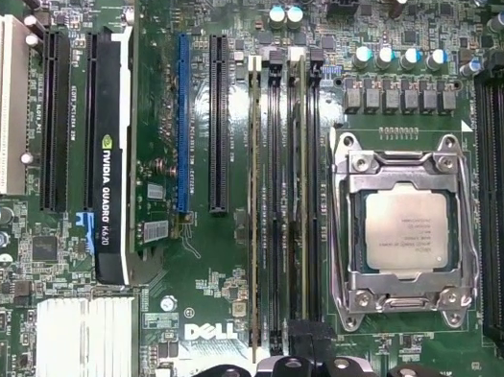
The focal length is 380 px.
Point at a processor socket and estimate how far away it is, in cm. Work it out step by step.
Pixel: (407, 230)
Endpoints: (329, 230), (472, 226)
Size in the image = √((472 − 329)² + (230 − 226)²) = 143 px
Physical size ≈ 7.6 cm
Distance from the camera = focal length × physical size ÷ size in the image = 380 × 7.6 ÷ 143 = 20.2 cm
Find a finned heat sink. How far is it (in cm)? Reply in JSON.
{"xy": [84, 341], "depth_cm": 17.8}
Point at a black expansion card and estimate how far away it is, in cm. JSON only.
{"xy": [112, 158], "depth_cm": 12.5}
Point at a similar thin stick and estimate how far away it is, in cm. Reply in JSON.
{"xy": [256, 198], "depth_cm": 19.5}
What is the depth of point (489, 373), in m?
0.20
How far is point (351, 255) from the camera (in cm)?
19.5
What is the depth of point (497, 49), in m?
0.21
